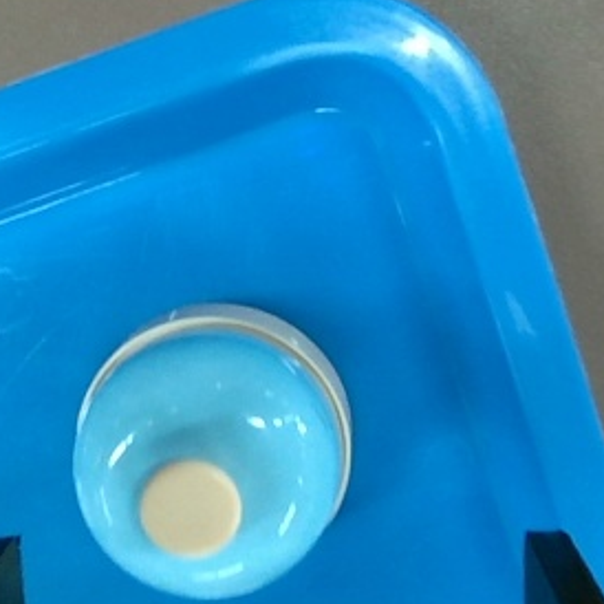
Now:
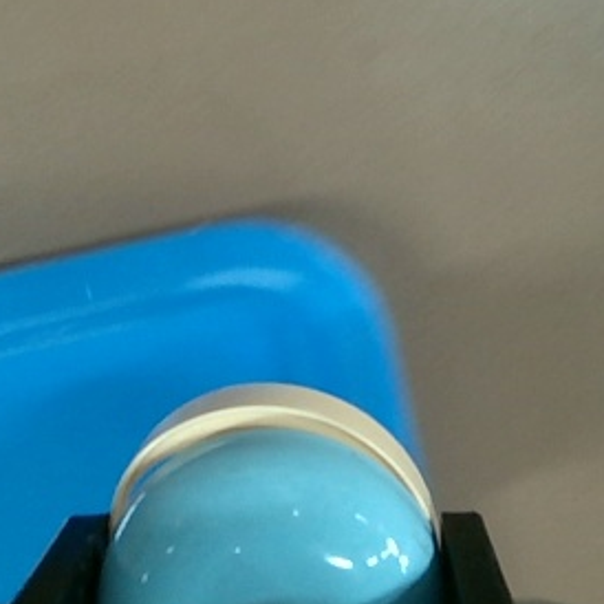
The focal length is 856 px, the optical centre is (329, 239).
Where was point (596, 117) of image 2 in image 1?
out of view
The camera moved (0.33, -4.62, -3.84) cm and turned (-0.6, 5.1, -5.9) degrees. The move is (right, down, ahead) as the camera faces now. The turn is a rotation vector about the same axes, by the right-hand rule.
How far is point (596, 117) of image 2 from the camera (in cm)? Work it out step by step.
Match in image 1: out of view, so can't triangulate
Depth by eye ≈ 23.6 cm
